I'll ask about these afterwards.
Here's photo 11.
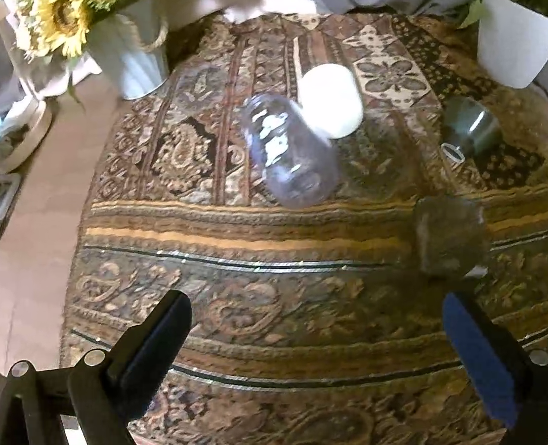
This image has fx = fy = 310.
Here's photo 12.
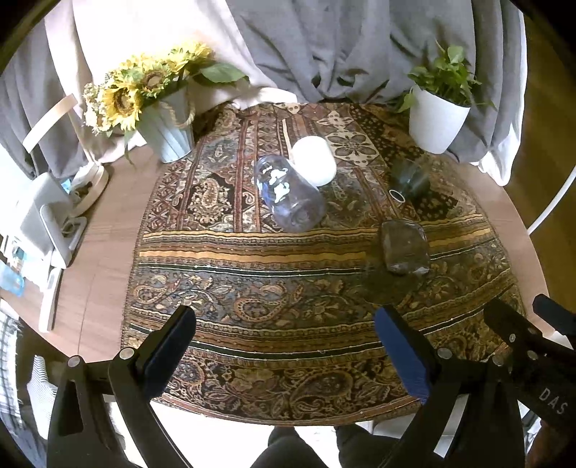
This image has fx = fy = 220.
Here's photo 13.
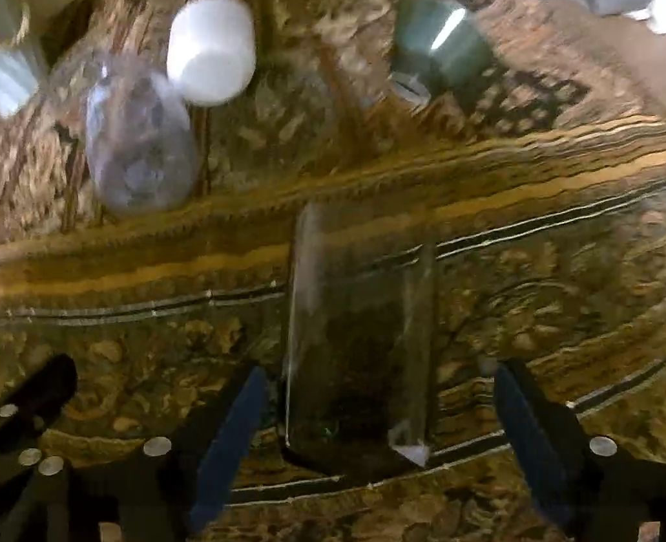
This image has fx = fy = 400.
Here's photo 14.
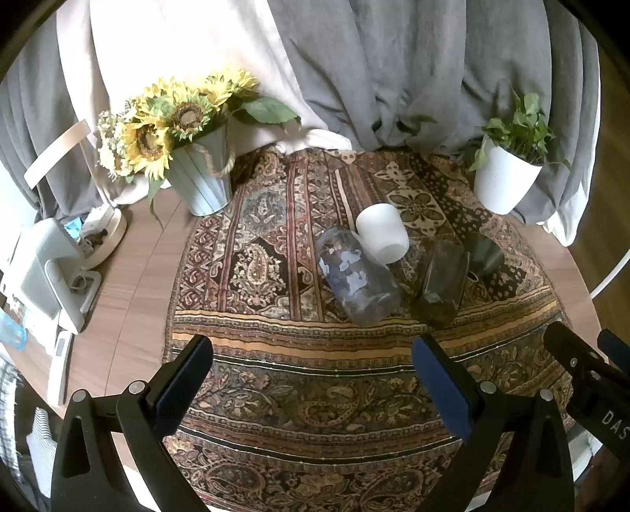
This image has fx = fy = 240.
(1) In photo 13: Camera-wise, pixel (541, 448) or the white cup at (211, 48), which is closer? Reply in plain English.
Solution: Pixel (541, 448) is closer to the camera.
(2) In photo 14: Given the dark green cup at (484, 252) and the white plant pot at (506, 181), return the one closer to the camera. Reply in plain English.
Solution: The dark green cup, by the look of it.
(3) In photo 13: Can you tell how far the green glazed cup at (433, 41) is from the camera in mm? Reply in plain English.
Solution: The camera is 210mm from the green glazed cup at (433, 41).
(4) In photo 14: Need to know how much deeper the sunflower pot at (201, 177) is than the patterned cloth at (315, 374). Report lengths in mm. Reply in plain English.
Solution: It's 106mm deeper.
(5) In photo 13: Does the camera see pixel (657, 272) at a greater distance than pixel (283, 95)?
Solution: no
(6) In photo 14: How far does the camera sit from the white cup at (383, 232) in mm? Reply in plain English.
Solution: It's about 306mm away.
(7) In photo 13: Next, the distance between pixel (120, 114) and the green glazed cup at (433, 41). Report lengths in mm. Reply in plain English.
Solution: approx 190mm
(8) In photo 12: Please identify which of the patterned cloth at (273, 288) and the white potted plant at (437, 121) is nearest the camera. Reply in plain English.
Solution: the patterned cloth
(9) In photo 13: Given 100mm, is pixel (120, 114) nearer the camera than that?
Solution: no
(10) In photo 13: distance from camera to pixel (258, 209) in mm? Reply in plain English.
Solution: The depth is 229mm.
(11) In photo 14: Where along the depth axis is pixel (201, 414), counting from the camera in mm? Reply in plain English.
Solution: It's 227mm away.
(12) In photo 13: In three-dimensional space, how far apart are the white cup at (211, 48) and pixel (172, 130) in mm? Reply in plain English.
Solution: Roughly 77mm in a straight line.
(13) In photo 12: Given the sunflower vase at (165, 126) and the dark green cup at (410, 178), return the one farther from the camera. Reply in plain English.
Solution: It's the sunflower vase.
